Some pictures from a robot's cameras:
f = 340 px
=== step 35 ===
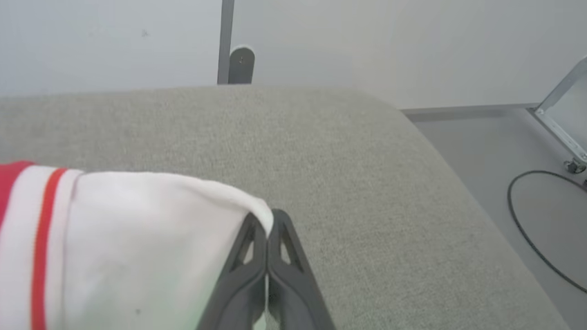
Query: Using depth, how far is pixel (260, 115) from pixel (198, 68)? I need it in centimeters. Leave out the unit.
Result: 20.3
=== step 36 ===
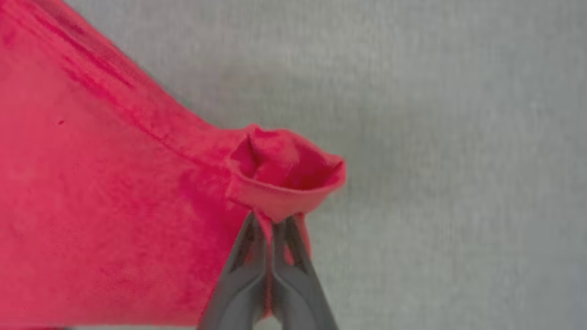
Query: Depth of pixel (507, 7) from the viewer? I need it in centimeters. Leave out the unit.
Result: 22.3
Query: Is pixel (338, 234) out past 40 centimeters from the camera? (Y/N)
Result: N
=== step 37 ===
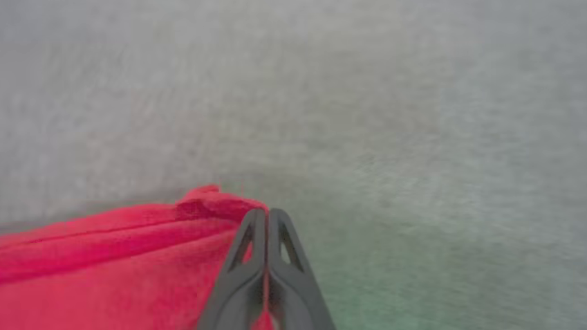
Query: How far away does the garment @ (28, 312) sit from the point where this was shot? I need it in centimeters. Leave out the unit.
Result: 12.8
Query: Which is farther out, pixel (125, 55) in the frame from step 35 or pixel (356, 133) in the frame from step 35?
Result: pixel (125, 55) in the frame from step 35
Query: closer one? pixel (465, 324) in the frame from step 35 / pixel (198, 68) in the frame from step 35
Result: pixel (465, 324) in the frame from step 35
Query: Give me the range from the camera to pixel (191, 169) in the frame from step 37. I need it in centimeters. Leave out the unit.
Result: 15.5
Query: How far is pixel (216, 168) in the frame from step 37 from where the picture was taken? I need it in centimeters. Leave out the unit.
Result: 15.5
